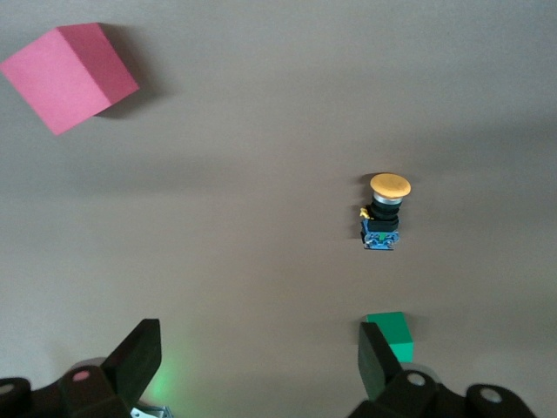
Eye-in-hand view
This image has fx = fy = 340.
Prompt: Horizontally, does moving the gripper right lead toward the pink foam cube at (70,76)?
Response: no

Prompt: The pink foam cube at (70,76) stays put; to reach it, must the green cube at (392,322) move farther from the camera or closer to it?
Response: closer

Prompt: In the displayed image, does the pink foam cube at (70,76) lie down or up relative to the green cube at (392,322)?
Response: up

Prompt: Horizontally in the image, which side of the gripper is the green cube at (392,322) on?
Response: right

